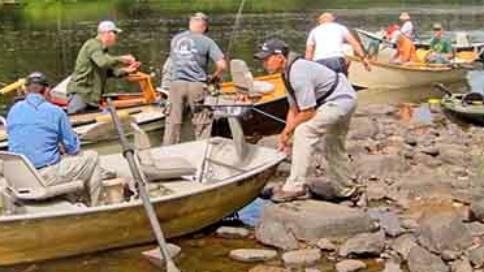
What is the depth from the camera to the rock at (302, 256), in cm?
760.5
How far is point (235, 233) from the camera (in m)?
8.562
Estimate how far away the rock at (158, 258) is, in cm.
784.0
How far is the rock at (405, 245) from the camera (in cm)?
774.0
